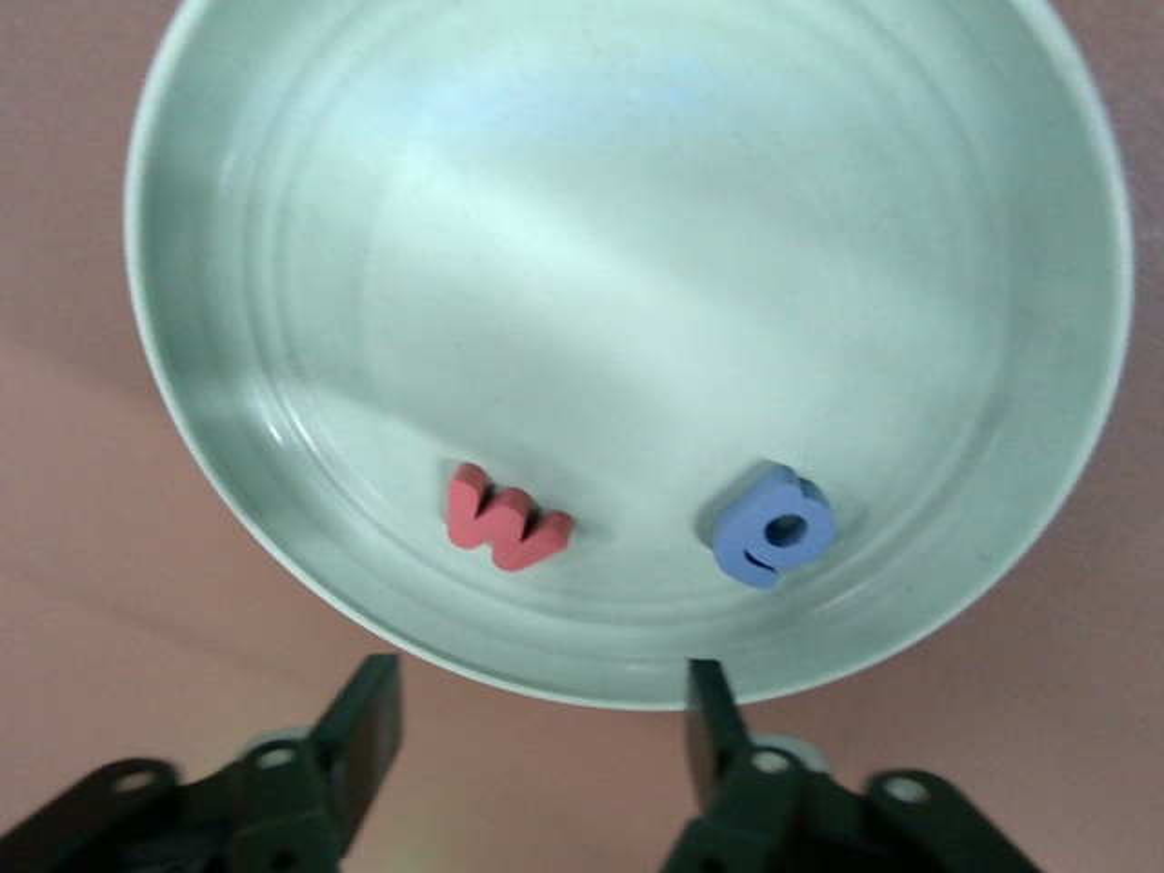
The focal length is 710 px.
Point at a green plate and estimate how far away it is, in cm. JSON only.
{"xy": [601, 219], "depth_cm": 15.0}
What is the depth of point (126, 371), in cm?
19.5
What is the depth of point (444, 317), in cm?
16.8
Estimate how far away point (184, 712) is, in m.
0.291
